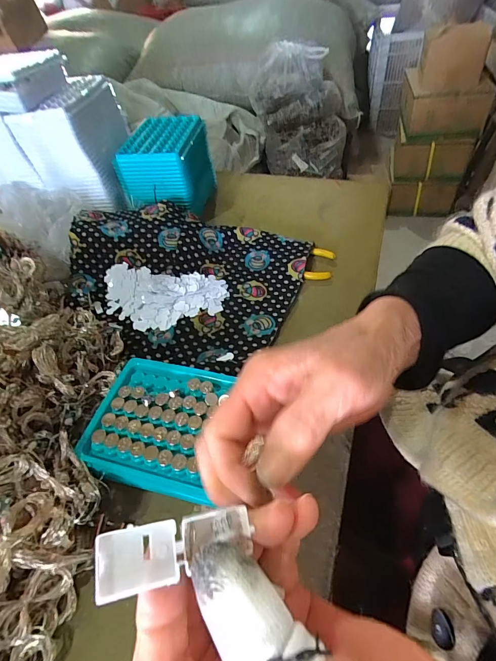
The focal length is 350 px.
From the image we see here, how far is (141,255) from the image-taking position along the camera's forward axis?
42.2cm

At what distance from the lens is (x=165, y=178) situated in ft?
1.49

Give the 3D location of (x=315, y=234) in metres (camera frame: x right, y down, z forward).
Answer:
(0.092, -0.131, 0.474)

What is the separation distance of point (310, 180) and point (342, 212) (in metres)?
0.10

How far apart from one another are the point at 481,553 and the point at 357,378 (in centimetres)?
12.9

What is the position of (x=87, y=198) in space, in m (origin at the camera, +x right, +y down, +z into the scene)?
(-0.223, -0.184, 0.486)

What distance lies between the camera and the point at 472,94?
139.2cm

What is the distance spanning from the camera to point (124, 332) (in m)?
0.38

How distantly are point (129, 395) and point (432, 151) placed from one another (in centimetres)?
167.9

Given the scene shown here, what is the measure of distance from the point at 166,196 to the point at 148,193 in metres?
0.02

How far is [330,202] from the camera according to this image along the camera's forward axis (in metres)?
0.53

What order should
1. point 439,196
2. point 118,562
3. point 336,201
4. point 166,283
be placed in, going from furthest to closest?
point 439,196
point 336,201
point 166,283
point 118,562

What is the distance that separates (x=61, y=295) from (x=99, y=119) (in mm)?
246

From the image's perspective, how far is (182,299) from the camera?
1.295ft

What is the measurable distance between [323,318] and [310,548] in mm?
217

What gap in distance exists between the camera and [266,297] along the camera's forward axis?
39.9 centimetres

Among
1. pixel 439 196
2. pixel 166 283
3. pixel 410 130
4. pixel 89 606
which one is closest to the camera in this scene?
pixel 89 606

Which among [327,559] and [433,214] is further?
[433,214]

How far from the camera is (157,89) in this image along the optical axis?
1.72 meters

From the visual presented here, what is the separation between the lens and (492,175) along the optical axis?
1.33m

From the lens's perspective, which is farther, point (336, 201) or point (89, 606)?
point (336, 201)

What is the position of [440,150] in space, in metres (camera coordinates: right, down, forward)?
(0.805, -0.752, 1.461)

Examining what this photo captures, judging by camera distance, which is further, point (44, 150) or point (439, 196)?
point (439, 196)
